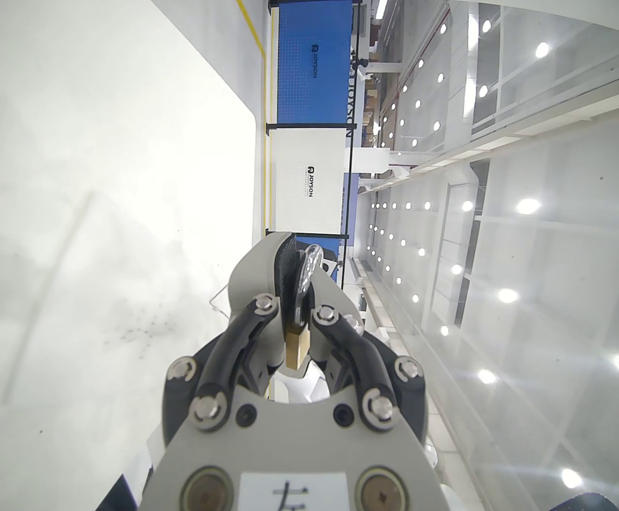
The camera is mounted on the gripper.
Query: What is the distance between the camera and point (457, 394)?
a) 879 cm b) 434 cm
Result: b)
Query: Quick one: how much further out is point (389, 52) than point (103, 460)?
a) 614 cm b) 1142 cm
Result: a)
Query: From the camera's point of view, is point (446, 349) or point (269, 115) farther away?
a) point (269, 115) b) point (446, 349)
Result: b)
Query: Let me know the depth of point (52, 290).
a) 10 cm b) 35 cm c) 19 cm
Result: c)
Query: Estimate how far point (103, 460) lies from point (446, 349) in the physical scene.
a) 575 cm b) 286 cm
Result: a)
Query: How much is the distance from point (389, 52) to point (52, 290)?
a) 1521 cm b) 537 cm c) 319 cm d) 904 cm
Result: d)
Query: Point (552, 242): more than 500 cm from the lens or not?
a) No b) Yes
Result: a)
Query: dist point (269, 115) to point (457, 394)?
a) 588 cm b) 1973 cm c) 1077 cm
Result: a)
